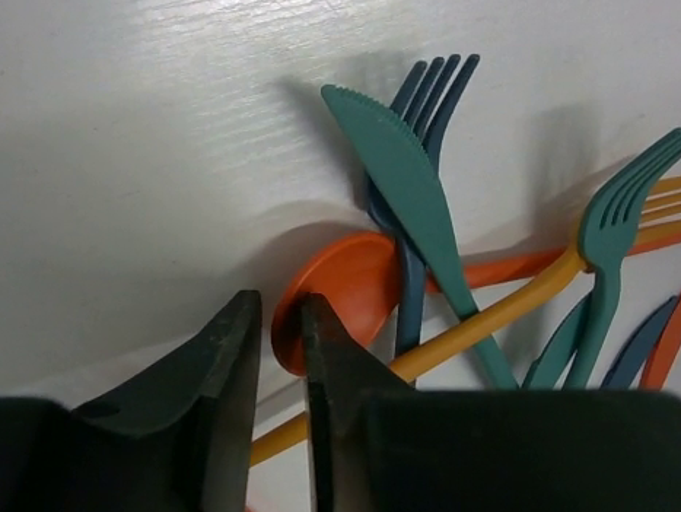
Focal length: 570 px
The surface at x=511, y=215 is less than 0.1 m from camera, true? No.
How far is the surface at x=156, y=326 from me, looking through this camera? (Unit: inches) Roughly 5.5 in from the viewpoint.
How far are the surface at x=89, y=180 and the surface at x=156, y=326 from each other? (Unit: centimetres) Roughly 4.0 cm.
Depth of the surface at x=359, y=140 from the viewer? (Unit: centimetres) Depth: 12.5 cm.
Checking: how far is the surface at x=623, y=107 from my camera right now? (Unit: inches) It's roughly 6.8 in from the lens.
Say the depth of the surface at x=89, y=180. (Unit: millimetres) Roughly 119 mm.
